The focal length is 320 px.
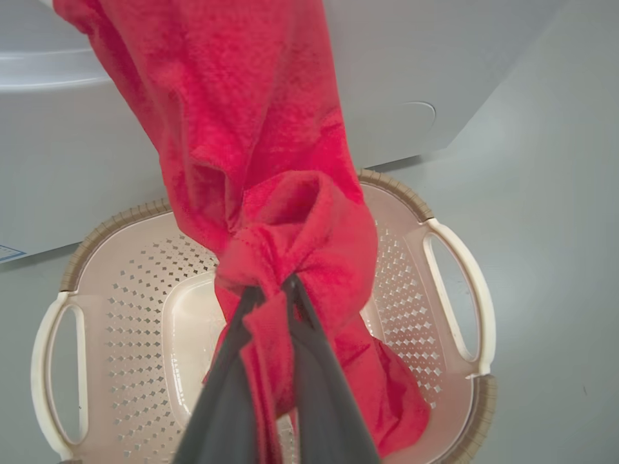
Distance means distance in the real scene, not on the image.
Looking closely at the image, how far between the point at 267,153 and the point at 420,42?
0.500 ft

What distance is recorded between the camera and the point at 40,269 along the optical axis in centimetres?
31.9

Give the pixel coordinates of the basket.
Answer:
(129, 309)

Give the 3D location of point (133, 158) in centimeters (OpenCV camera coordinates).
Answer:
(-13.2, -5.6, 22.4)

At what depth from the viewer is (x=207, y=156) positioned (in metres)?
0.127

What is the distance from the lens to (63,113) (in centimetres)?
17.0

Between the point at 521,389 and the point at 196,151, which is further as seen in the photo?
the point at 521,389

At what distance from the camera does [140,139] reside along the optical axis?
209 millimetres

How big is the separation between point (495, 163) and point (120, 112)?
507 mm

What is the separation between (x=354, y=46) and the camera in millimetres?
205

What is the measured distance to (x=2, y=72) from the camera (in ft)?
0.477

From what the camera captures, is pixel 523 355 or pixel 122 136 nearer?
pixel 122 136

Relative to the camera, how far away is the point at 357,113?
270 mm

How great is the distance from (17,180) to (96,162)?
2.32 inches

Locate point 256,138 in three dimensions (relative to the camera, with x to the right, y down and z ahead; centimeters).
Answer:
(-2.3, -4.0, 13.5)

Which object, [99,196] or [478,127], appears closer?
[99,196]

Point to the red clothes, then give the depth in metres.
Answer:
[245, 129], 0.130 metres

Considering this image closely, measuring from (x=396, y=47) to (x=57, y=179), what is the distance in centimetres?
26.2

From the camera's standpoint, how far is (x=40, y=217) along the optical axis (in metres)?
0.250
